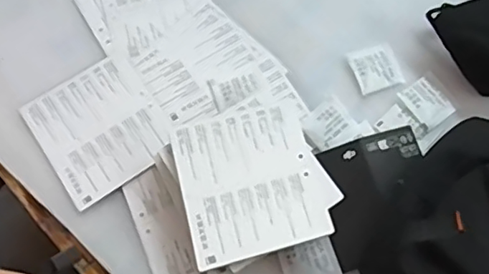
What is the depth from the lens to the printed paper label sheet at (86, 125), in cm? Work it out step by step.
Edges: (54, 171), (160, 108)
Physical span parallel to the image plane ≈ 9.6 cm
Apparent span = √((160 − 54)² + (171 − 108)²) = 123 px
Focal length ≈ 550 px
Distance = focal length × physical span / apparent span = 550 × 9.6 / 123 = 42.9 cm
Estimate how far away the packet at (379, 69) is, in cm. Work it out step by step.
Edges: (354, 75), (397, 61)
Physical span parallel to the image plane ≈ 3.9 cm
Apparent span = √((397 − 354)² + (75 − 61)²) = 45 px
Distance = focal length × physical span / apparent span = 550 × 3.9 / 45 = 47.7 cm
